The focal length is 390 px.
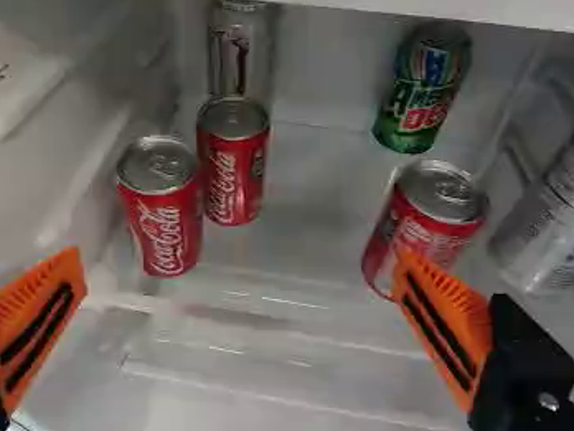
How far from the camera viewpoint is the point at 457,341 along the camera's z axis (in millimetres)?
142

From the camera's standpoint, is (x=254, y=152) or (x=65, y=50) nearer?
(x=65, y=50)

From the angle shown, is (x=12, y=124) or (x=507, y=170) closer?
(x=12, y=124)

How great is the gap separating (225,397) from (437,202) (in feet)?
1.600

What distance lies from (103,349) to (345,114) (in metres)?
0.359

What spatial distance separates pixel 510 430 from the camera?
0.111 meters

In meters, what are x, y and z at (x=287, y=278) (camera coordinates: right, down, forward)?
(0.000, 0.084, 0.549)

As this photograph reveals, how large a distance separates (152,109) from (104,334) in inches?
8.68

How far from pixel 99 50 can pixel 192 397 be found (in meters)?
0.521

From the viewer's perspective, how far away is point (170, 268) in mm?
302

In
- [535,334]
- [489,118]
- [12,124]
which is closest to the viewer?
[535,334]

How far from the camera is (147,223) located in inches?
10.09

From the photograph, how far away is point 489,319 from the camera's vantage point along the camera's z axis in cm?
14.1

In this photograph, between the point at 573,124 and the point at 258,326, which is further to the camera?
the point at 573,124

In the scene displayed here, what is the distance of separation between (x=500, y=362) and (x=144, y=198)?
19.6 cm

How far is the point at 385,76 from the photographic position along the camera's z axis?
42.8 cm

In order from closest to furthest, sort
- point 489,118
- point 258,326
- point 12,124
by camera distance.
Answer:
point 12,124
point 258,326
point 489,118

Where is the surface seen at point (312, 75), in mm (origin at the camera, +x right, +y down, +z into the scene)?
(29, -157, 432)

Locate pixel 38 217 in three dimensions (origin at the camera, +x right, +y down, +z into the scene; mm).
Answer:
(-149, 2, 222)

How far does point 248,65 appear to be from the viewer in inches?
13.26

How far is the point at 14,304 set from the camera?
5.02 inches

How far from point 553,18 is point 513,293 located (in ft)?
0.913

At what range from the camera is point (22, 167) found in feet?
0.650
